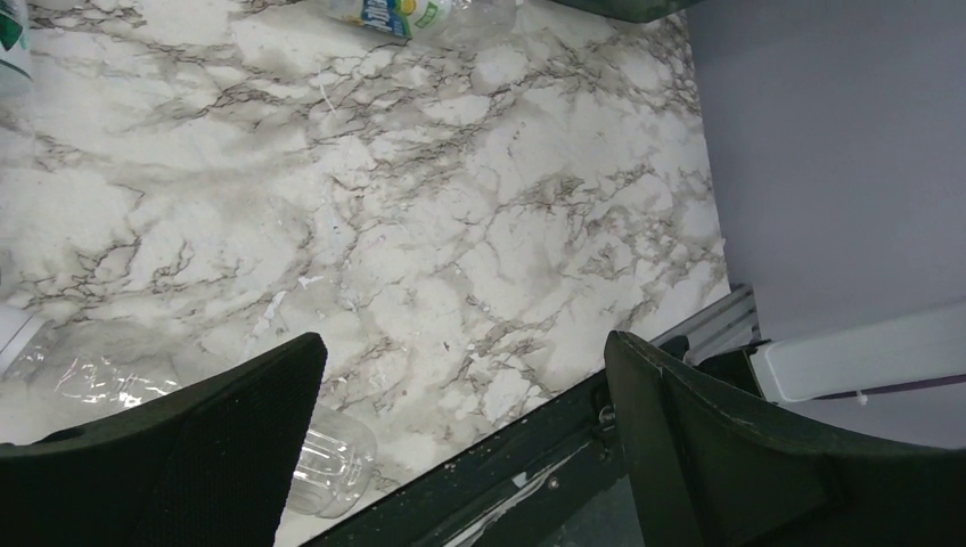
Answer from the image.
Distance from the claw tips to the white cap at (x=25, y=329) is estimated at 21.9 cm.
